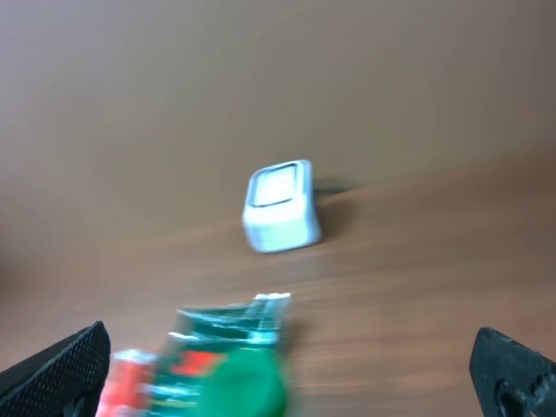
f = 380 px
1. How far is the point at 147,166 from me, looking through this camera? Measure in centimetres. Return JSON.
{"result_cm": 70.8}
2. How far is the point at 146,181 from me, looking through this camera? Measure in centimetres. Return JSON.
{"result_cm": 72.5}
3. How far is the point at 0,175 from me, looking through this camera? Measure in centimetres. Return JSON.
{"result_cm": 79.6}
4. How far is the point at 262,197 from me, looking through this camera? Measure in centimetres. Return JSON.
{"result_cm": 55.4}
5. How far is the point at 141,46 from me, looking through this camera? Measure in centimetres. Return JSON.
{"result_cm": 59.8}
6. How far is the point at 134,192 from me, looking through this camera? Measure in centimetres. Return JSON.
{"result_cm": 74.5}
